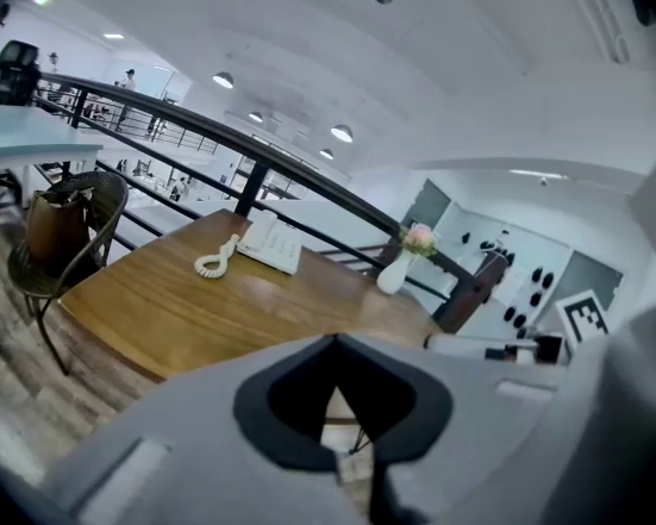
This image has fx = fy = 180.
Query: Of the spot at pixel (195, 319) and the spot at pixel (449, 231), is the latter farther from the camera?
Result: Yes.
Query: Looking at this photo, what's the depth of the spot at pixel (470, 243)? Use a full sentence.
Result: The distance between the lens and the spot at pixel (470, 243) is 3.713 m.
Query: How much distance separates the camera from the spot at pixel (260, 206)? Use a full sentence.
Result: The spot at pixel (260, 206) sits 0.850 m from the camera.
